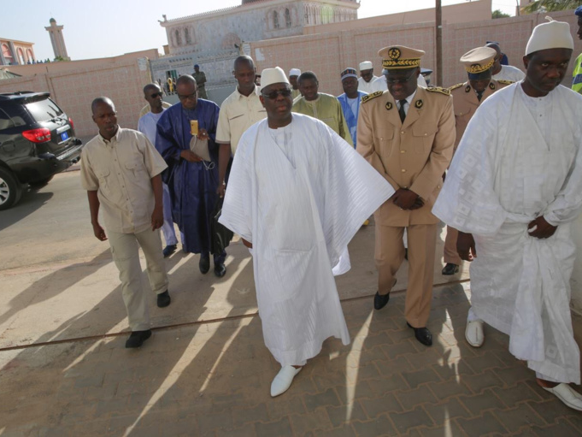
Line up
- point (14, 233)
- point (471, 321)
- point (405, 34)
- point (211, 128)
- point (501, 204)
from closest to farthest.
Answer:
point (501, 204) → point (471, 321) → point (211, 128) → point (14, 233) → point (405, 34)

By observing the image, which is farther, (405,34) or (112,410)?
(405,34)

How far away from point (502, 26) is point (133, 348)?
59.7ft

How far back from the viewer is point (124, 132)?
135 inches

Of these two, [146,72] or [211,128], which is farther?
[146,72]

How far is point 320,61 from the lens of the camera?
16.0 metres

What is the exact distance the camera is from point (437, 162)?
3052 millimetres

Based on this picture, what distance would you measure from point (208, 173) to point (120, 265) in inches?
60.6

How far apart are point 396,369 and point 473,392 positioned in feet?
1.58

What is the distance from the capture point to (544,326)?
2.56m

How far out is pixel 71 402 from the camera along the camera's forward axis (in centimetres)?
284

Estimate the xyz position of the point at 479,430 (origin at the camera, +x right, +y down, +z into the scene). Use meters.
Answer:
(1.03, 1.15, 2.33)

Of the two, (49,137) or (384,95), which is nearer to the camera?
(384,95)

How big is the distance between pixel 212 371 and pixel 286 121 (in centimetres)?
179

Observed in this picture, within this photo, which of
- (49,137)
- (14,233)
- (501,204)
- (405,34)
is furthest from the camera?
(405,34)

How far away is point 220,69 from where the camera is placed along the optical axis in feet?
53.5

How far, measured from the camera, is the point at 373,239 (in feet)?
16.7

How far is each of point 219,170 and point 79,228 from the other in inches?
133

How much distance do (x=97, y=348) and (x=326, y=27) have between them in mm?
28865

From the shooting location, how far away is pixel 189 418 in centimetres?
262

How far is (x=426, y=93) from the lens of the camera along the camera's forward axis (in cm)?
304

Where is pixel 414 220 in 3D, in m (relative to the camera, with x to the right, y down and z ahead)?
(0.90, 0.01, 3.15)

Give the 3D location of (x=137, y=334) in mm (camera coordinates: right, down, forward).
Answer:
(-1212, 916, 3394)
